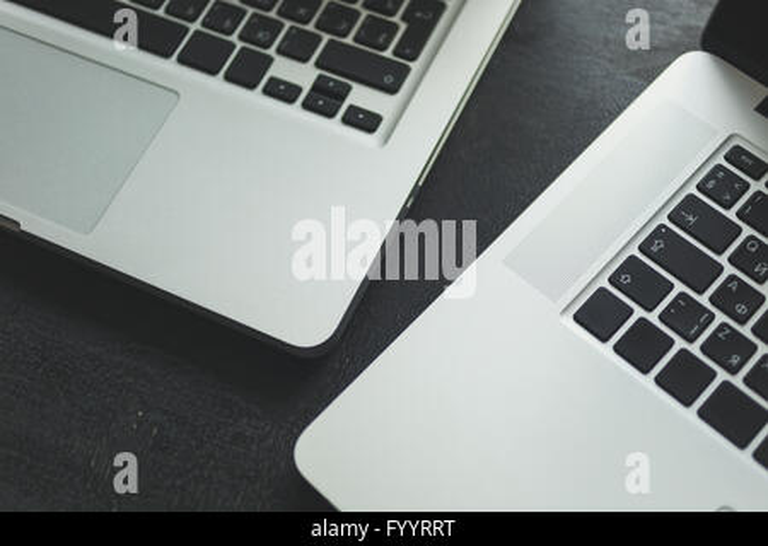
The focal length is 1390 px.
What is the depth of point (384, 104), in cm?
60.3
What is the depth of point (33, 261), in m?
0.62
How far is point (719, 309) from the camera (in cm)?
55.5
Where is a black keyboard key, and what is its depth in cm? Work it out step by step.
Location: (364, 67)
Opposite edges: (321, 53), (405, 79)
Span in the image = √((405 − 321)² + (79 − 53)²) = 88 px
Actual span ≈ 3.8 cm
Distance from the camera = focal length × actual span / span in the image = 1390 × 3.8 / 88 = 60.0 cm
